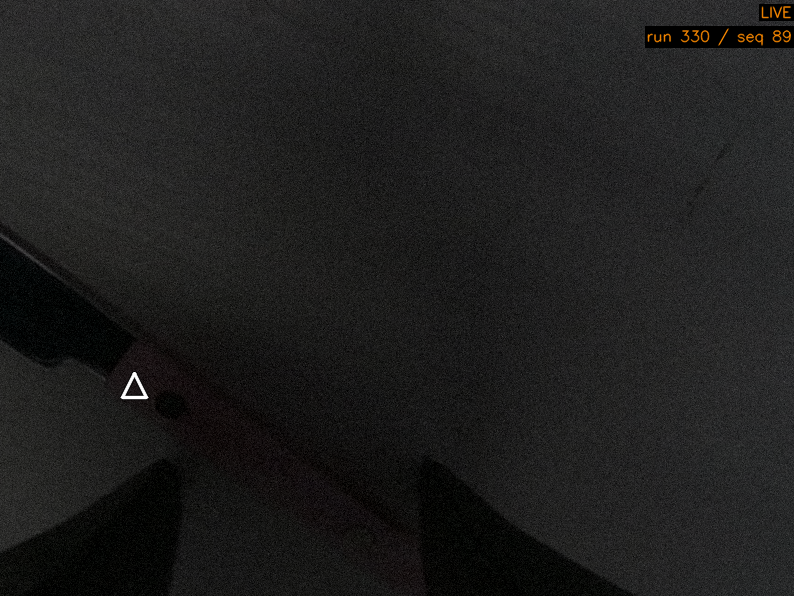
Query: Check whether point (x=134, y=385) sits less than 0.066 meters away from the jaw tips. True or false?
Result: true
